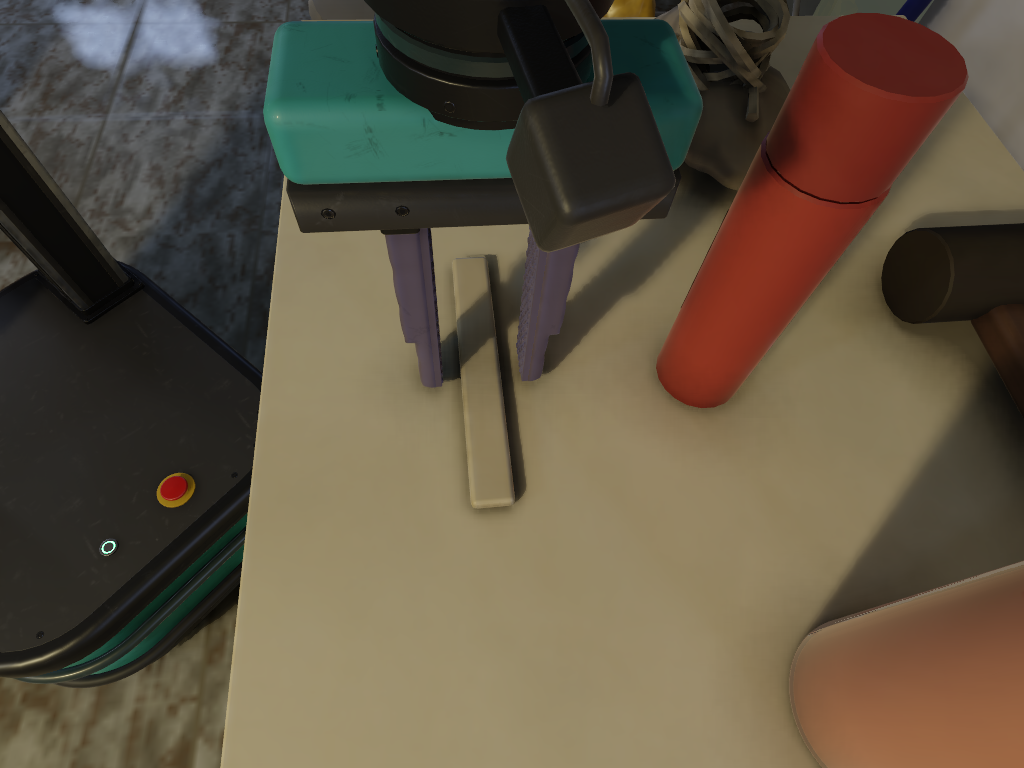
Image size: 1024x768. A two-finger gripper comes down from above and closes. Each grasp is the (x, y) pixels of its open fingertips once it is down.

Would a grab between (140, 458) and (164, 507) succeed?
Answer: No

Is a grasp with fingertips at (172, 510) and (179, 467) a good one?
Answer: Yes

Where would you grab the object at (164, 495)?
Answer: [[151, 510], [198, 469]]

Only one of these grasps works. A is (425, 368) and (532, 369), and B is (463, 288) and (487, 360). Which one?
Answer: A

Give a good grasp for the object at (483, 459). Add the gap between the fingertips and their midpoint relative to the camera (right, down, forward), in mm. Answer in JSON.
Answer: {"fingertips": [[440, 374], [518, 369]], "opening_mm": 44, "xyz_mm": [-18, -7, 339]}

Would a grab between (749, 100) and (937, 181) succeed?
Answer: Yes

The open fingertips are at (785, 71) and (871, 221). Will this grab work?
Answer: Yes

